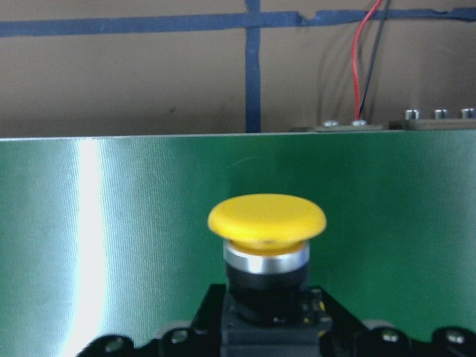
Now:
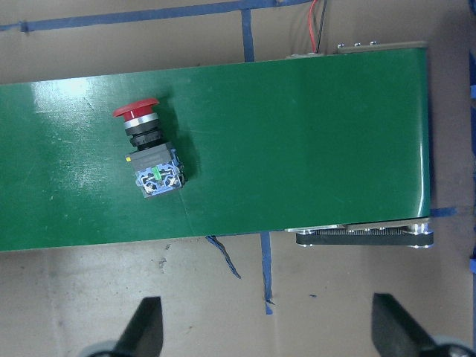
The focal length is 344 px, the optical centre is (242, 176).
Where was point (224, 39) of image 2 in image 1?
[216, 72]
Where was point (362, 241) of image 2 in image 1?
out of view
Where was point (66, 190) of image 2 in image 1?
out of view
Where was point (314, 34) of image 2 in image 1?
[358, 75]
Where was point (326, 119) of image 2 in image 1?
[377, 237]
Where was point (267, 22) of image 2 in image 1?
[285, 51]
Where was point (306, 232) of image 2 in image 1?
out of view
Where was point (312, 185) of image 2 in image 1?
hidden
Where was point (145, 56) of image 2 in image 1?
[91, 91]
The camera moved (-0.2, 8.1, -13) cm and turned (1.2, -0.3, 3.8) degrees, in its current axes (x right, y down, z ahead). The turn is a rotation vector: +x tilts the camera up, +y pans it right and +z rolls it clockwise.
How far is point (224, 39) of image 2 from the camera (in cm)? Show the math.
Same point in image 1: (216, 72)
Lens distortion: small
With the camera's turn undone = (216, 72) rotated by (-1.2, 0.3, -3.8) degrees = (211, 82)
Disparity in y = 82 - 39 = 43 px
Pixels from centre = 82 - 176 = -94 px
Depth = (focal length * move down - pixels from centre * move ahead) / disparity = (344 * 8.1 - (-94) * (-13)) / 43 = (2786.4 - 1222) / 43 = 1564.4 / 43 = 36.4 cm
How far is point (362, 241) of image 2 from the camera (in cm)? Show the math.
Same point in image 1: out of view, so can't triangulate
Depth by eye ~ 32.8 cm
